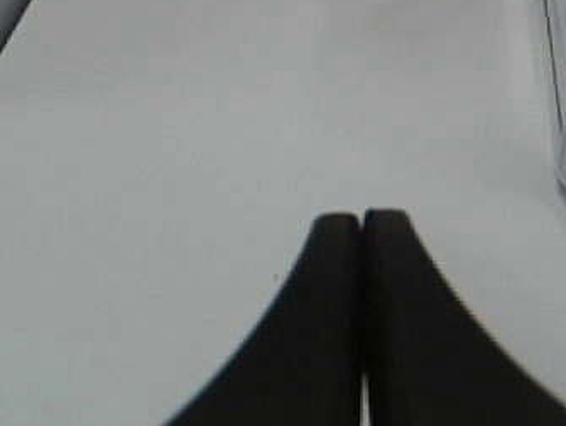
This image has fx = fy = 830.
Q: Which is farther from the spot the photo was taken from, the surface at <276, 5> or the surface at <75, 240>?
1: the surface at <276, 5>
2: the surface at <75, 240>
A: 1
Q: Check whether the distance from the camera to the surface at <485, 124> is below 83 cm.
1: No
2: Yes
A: 2
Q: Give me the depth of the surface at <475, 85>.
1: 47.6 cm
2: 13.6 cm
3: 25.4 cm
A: 1
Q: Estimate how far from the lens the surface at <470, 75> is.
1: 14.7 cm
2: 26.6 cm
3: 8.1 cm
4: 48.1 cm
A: 4
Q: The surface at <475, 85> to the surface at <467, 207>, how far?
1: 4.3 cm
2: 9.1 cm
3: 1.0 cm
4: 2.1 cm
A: 2
